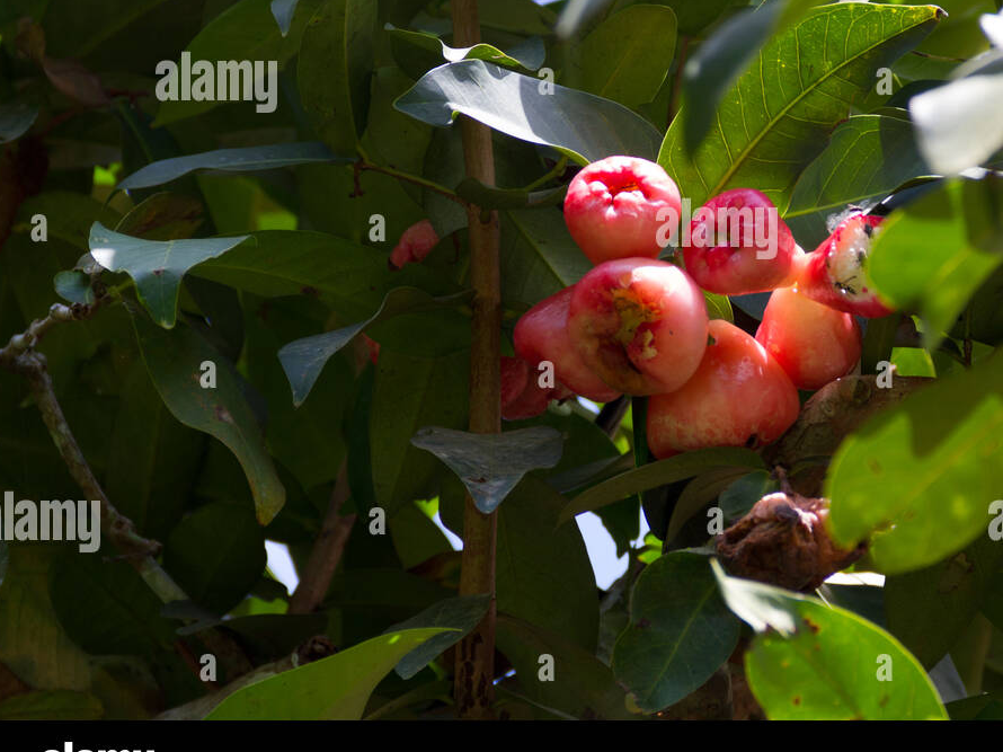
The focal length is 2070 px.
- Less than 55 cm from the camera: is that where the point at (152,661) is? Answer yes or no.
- no
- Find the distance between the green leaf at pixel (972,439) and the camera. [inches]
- 21.1 in
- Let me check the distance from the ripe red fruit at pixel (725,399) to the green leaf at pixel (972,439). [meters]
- 0.182 m
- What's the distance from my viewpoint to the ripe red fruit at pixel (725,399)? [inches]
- 27.8 in
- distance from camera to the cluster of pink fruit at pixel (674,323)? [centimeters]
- 68.6 cm
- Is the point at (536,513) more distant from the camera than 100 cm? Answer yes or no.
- no
